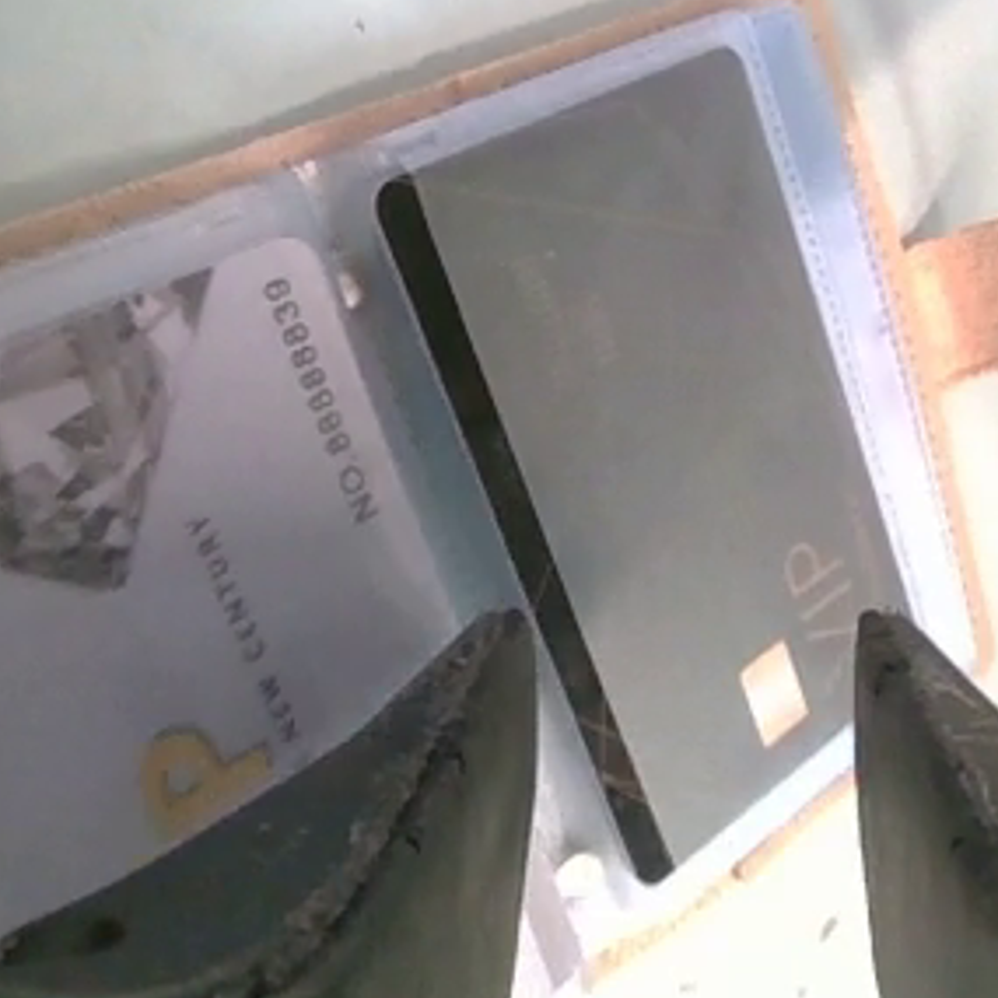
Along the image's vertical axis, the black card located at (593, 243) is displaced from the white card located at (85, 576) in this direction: up.
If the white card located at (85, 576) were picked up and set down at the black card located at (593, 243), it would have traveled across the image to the right.
